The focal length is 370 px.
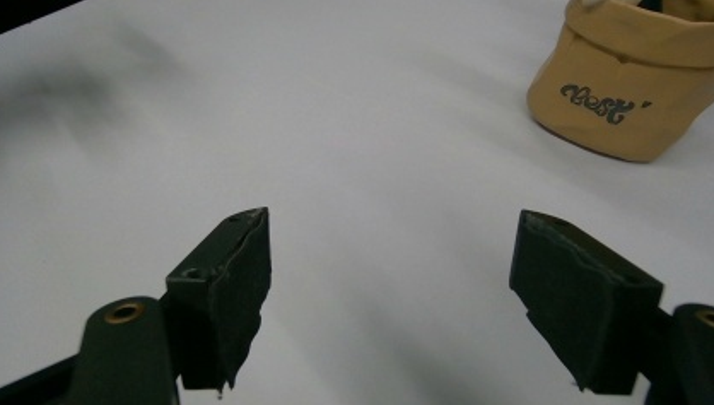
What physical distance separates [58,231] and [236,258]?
0.229 m

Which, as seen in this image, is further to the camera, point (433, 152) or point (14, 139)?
point (14, 139)

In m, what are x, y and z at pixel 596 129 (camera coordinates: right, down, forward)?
(0.123, -0.038, 0.189)

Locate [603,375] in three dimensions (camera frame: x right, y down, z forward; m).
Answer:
(0.047, 0.033, 0.070)

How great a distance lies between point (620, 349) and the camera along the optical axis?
0.224 ft

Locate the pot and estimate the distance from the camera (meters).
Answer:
(624,93), 0.170 meters

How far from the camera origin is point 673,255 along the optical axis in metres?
0.162

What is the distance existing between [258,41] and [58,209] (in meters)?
0.209

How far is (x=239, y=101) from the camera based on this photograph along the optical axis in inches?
11.28

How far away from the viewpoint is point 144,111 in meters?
0.301

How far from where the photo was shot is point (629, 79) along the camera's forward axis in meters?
0.165

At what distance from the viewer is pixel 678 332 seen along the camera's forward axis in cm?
6.0

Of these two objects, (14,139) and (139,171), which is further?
(14,139)

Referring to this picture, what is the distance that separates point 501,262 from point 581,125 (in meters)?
0.088

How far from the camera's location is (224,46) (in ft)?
1.125

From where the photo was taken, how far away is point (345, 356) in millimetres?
158

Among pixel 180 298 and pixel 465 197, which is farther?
pixel 465 197
